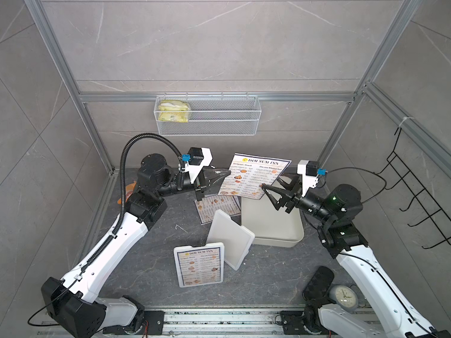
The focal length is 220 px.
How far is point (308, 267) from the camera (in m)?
0.88
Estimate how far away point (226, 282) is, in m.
0.84
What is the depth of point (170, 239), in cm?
95.7
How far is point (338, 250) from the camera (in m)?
0.51
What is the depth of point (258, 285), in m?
0.84
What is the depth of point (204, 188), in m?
0.52
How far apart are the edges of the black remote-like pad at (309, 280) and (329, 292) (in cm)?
7.3
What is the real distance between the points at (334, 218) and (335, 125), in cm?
73.0
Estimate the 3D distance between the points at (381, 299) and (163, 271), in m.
0.69
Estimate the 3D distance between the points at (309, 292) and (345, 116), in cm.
78.7
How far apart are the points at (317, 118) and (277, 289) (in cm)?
79.1
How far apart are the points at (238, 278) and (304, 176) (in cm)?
49.9
